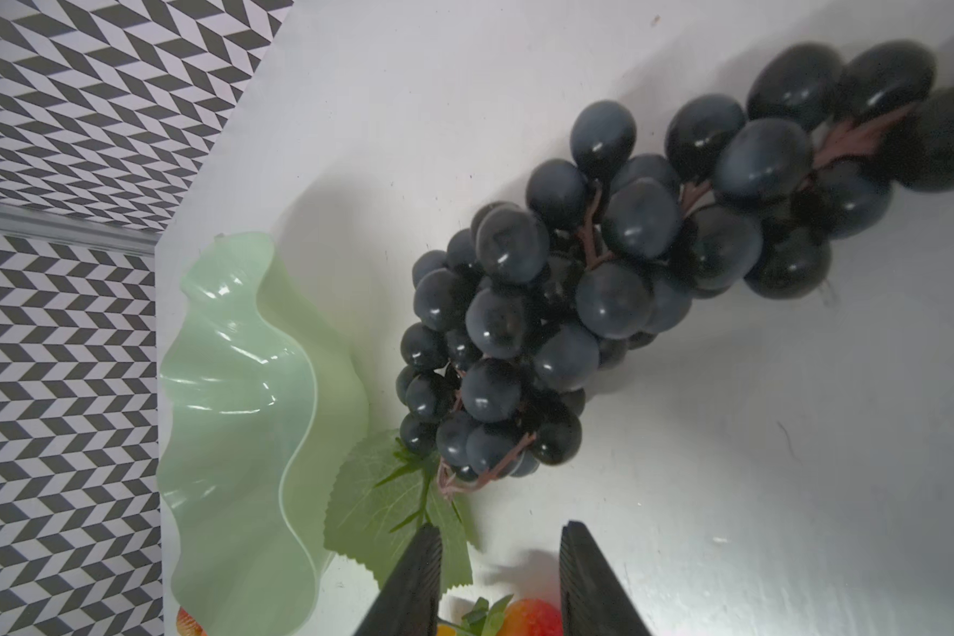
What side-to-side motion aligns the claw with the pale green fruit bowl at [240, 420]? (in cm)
17.7 left
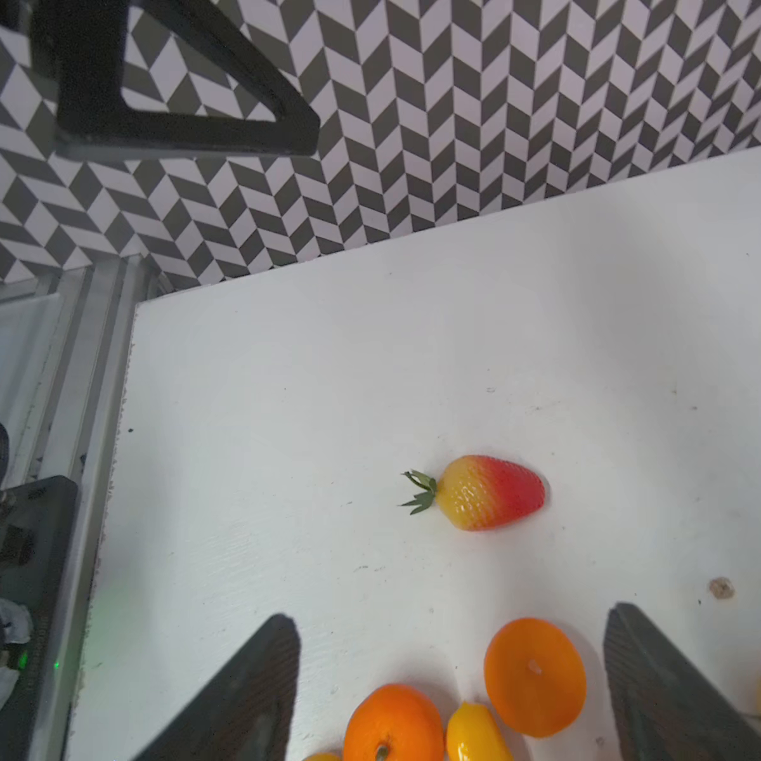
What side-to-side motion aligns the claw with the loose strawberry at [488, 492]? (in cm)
4.2 right
